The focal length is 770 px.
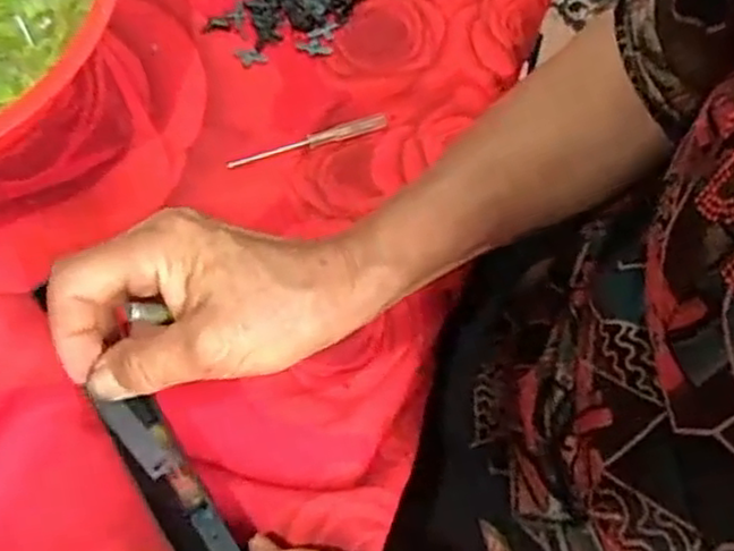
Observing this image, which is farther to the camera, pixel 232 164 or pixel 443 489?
pixel 443 489

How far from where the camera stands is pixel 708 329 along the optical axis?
249 mm

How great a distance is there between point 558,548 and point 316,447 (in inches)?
4.61

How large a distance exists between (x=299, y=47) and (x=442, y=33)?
8.7 centimetres

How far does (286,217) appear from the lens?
1.269ft

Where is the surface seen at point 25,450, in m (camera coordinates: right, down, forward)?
(-0.149, 0.076, 0.331)

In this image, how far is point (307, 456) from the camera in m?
0.344

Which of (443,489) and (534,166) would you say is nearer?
(534,166)

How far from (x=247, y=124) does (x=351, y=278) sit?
0.164 meters

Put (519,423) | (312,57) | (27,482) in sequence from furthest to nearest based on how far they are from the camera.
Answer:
(312,57), (519,423), (27,482)

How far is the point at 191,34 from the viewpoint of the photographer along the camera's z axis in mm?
448

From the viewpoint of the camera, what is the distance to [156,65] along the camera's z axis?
435 millimetres

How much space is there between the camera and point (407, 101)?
0.439 meters

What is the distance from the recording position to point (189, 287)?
0.277 meters

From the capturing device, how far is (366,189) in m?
0.404

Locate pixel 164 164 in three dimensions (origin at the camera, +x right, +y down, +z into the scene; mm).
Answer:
(-107, -58, 402)

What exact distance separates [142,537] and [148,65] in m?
0.258

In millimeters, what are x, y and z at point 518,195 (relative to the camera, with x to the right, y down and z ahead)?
(67, -35, 343)

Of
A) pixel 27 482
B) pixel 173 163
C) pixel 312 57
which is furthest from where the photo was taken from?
pixel 312 57

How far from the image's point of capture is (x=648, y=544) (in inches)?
11.33

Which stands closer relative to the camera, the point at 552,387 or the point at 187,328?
the point at 187,328

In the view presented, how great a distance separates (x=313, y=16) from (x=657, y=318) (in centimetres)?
28.0

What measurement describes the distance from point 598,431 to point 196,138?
0.251 metres
